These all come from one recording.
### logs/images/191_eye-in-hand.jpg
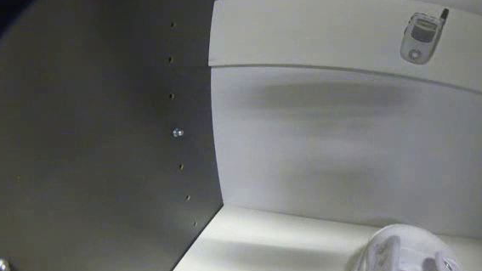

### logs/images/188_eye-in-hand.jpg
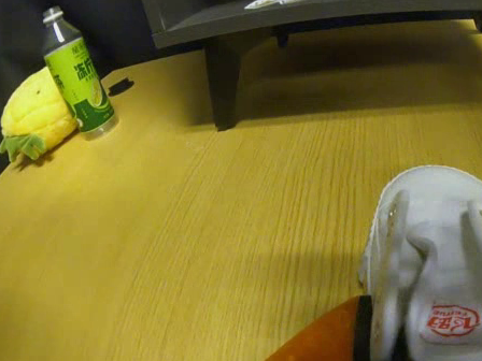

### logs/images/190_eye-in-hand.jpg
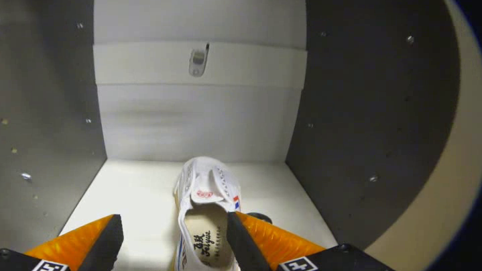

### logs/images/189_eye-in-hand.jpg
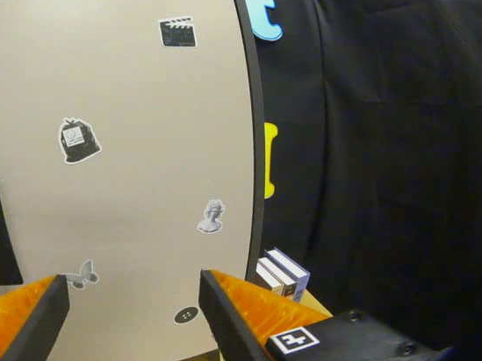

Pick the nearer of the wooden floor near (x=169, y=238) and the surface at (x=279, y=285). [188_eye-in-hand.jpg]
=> surface at (x=279, y=285)
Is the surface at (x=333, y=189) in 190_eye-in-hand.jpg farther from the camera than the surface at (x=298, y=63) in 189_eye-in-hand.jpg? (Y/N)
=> N
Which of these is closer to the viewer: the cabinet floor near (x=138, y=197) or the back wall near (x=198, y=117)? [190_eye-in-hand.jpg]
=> cabinet floor
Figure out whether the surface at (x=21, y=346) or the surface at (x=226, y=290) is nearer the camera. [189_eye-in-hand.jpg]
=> surface at (x=21, y=346)
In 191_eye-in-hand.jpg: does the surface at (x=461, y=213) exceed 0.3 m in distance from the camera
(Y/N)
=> N
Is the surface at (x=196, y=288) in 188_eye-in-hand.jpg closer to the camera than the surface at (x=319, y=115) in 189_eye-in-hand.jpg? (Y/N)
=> Y
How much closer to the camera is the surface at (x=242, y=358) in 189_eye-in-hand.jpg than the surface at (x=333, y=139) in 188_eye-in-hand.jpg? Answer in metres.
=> 0.206
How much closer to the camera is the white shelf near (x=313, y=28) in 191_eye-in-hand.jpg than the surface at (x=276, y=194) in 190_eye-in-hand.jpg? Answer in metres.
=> 0.141
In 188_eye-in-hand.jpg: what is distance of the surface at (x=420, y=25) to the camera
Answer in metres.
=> 0.474
